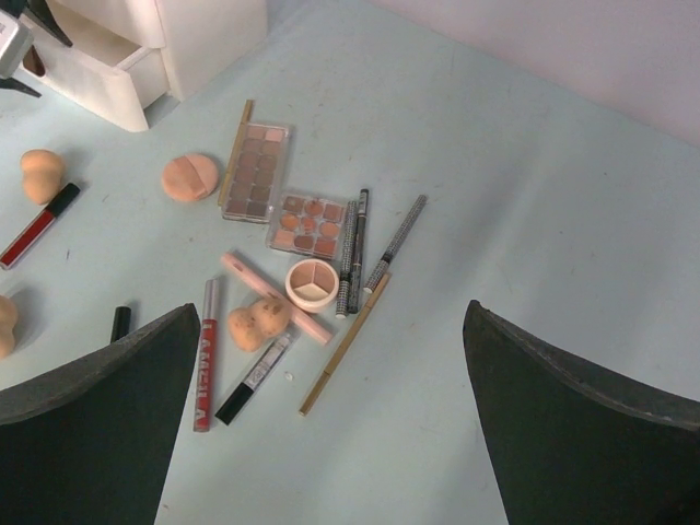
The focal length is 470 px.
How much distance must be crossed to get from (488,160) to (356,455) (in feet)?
1.173

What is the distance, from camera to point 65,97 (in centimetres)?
53.4

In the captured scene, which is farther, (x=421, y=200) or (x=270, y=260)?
(x=421, y=200)

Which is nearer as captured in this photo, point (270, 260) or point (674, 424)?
point (674, 424)

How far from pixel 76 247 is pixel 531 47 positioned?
59.1 cm

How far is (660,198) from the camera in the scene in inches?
21.53

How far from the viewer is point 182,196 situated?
472 mm

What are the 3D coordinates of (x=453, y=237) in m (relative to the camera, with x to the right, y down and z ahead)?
(0.106, -0.025, 0.491)

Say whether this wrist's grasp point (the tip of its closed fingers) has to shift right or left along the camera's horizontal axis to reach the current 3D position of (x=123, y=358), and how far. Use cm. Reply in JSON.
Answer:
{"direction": "left", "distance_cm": 4.1}

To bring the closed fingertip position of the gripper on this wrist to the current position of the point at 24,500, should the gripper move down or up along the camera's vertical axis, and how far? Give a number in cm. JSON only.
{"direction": "down", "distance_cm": 1.7}

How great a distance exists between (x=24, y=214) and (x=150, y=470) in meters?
0.452

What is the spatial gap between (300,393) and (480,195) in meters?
0.290

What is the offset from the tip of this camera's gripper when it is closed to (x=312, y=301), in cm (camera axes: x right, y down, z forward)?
(-2.8, 1.8, 27.4)

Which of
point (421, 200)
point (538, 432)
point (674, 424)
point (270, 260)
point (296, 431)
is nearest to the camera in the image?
point (674, 424)

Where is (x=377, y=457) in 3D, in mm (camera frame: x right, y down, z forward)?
(22, 157, 380)

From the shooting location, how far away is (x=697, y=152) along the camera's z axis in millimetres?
589

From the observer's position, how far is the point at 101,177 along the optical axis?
48.4 centimetres

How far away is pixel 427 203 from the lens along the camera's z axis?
509 millimetres

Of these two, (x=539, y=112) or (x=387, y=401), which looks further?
(x=539, y=112)

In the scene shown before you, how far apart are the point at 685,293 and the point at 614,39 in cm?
30.5

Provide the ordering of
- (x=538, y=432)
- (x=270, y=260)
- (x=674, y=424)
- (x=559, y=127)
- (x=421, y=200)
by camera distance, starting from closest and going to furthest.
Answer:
1. (x=674, y=424)
2. (x=538, y=432)
3. (x=270, y=260)
4. (x=421, y=200)
5. (x=559, y=127)

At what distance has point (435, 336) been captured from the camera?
1.431 ft

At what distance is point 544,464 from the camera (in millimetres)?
94

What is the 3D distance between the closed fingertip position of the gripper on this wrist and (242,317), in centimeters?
25.3

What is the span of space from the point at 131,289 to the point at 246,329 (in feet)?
0.421

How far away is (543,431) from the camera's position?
0.311 feet

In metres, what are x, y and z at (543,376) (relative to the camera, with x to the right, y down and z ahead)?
(0.038, 0.023, 0.094)
